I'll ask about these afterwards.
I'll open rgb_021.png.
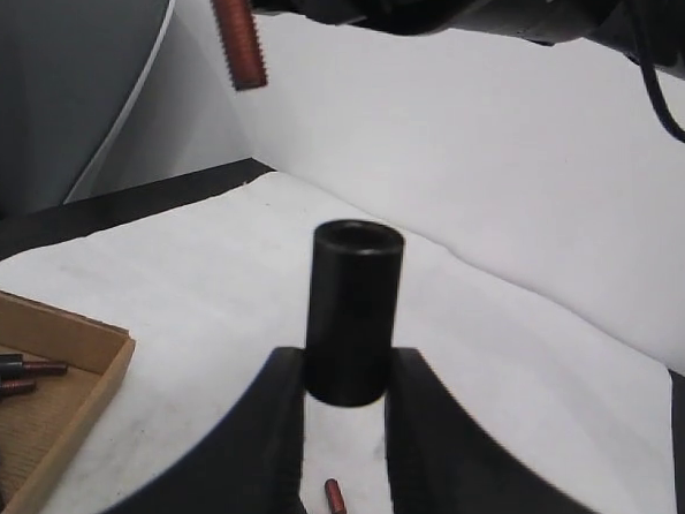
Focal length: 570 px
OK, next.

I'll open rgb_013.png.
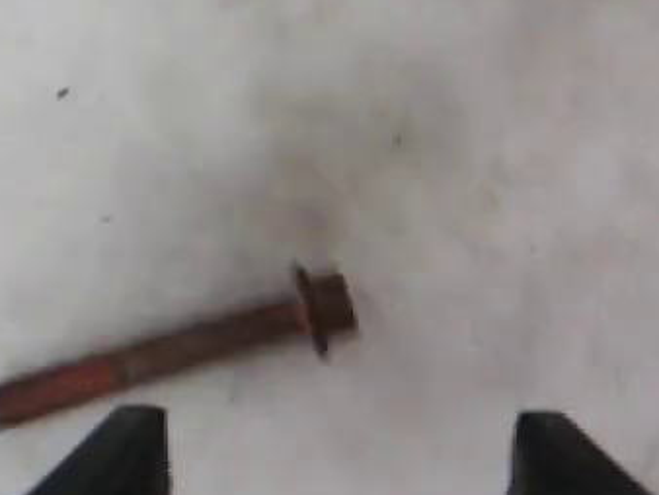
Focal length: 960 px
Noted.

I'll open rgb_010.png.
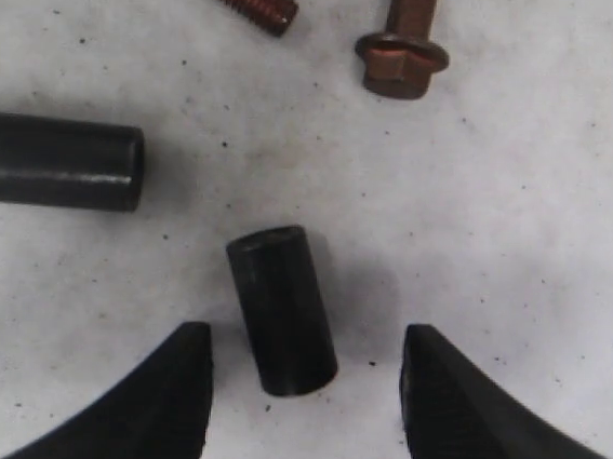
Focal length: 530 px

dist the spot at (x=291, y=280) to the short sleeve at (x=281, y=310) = 0.3 inches
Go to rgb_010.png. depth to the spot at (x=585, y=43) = 5.1 inches
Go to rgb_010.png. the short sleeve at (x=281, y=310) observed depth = 4.4 inches
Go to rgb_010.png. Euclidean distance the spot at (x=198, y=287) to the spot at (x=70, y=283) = 1.1 inches
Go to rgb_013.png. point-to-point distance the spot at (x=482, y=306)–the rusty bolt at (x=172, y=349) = 2.5 inches
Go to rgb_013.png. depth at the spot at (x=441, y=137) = 8.0 inches
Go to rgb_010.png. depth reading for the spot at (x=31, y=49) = 4.3 inches
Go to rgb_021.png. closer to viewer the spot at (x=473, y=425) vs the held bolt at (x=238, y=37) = The spot at (x=473, y=425)
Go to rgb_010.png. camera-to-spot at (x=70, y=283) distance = 4.7 inches
